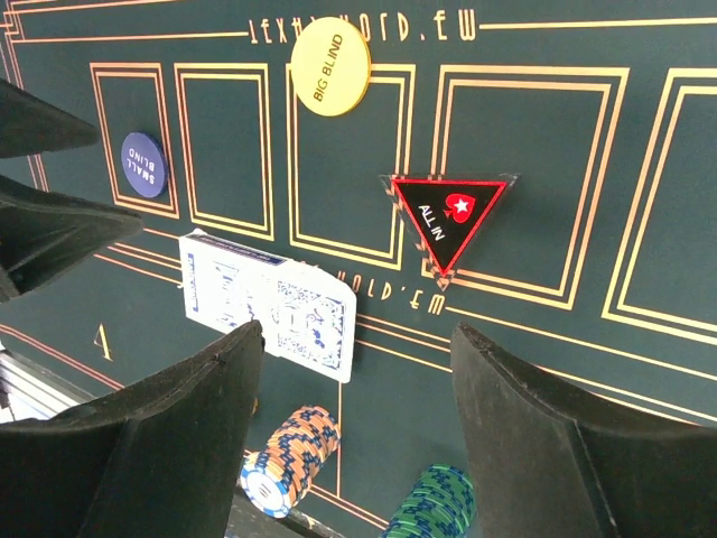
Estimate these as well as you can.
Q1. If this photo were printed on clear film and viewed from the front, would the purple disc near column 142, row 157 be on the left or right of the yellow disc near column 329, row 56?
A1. left

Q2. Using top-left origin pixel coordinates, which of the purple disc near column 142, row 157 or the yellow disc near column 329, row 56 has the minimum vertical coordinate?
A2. the yellow disc

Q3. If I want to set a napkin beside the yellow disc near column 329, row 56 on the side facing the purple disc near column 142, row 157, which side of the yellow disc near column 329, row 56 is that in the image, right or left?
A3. left

